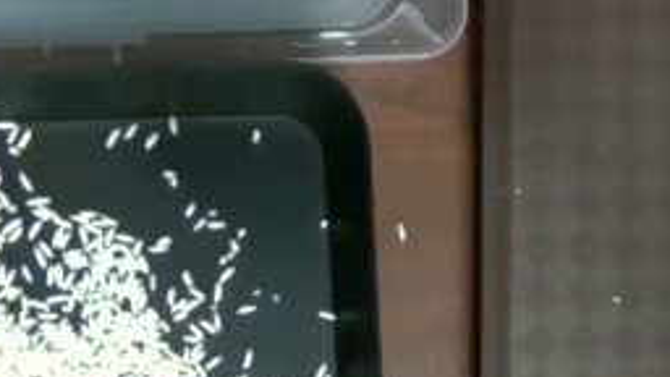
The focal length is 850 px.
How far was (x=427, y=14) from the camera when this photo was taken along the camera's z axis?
12.20 inches

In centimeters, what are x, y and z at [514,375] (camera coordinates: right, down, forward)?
(6.5, 6.8, 30.1)

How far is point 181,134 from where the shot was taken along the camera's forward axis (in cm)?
29.7

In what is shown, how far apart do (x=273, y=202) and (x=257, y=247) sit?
0.016m

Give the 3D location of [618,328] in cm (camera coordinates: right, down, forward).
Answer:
(10.7, 5.2, 30.8)

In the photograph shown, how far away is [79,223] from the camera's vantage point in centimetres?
29.1

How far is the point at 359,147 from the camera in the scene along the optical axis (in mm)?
297

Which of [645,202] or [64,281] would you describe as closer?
[64,281]

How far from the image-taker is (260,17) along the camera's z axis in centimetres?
28.2

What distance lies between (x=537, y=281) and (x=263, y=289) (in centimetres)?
9.9

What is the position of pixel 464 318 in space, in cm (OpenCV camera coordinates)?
(4.7, 4.7, 30.3)

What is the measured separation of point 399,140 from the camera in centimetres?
30.7

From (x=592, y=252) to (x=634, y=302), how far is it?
0.025 m

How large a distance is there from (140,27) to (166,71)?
1.7 cm

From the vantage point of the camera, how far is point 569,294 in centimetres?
30.7

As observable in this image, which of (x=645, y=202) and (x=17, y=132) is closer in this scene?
(x=17, y=132)

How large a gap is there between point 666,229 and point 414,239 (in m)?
0.098

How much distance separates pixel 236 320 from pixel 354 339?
0.134 feet

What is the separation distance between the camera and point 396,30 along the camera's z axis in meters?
0.308

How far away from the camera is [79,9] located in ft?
0.850
